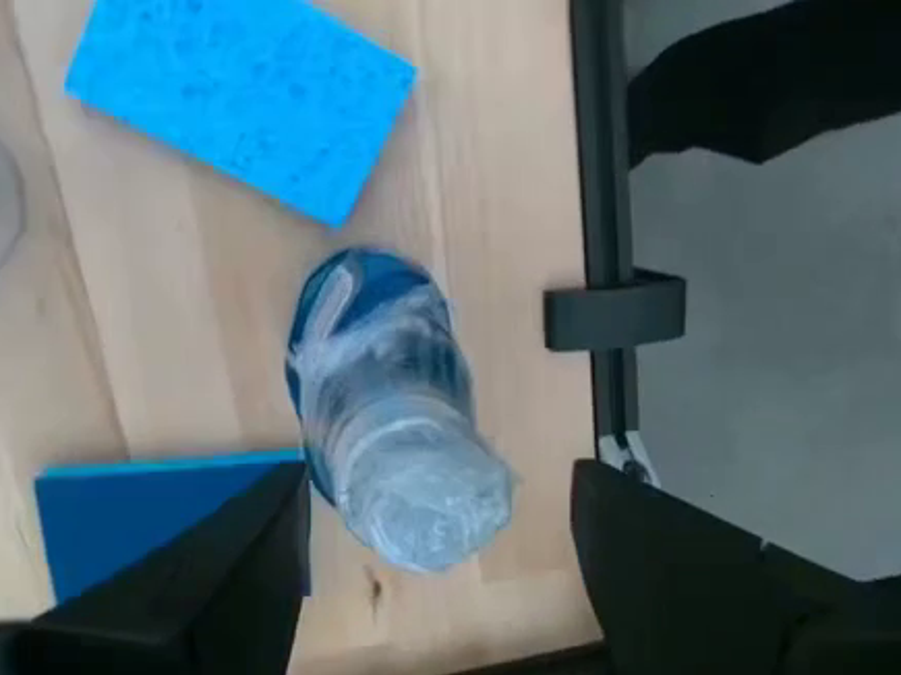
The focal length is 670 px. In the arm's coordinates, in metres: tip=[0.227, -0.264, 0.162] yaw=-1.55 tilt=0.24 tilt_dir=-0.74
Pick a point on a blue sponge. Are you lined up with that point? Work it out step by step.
Blue sponge: at (243, 79)
Going straight down, the gripper lands at: (439, 486)
Gap right in the image: about -0.035 m
Gap up in the image: about 0.099 m
Image right, in the arm's axes = (cos(yaw), sin(yaw)) = (cos(-1.55), sin(-1.55)) = (0.021, -1.000)
Image up, in the arm's axes = (-sin(yaw), cos(yaw)) = (1.000, 0.021)
Move = gap right * image right + gap up * image up = -0.035 * (0.021, -1.000) + 0.099 * (1.000, 0.021) = (0.098, 0.037) m
Target = tip + move = (0.227, -0.264) + (0.098, 0.037) = (0.325, -0.227) m
Distance to move = sqrt(0.098^2 + 0.037^2) = 0.105 m
Lined up (within 0.02 m)? 0.105 >= 0.02, so no
